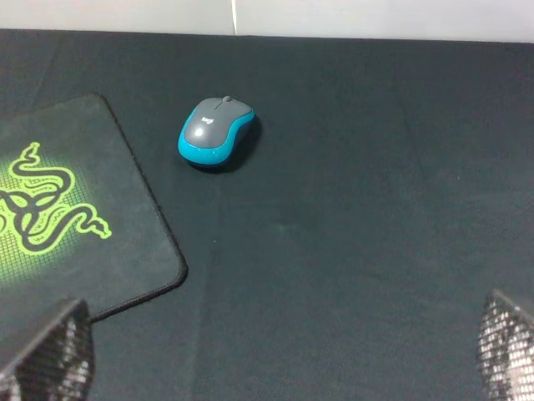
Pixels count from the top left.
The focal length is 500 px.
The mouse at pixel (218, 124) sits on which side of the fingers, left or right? left
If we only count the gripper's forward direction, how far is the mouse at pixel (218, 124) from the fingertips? ~38.1 centimetres
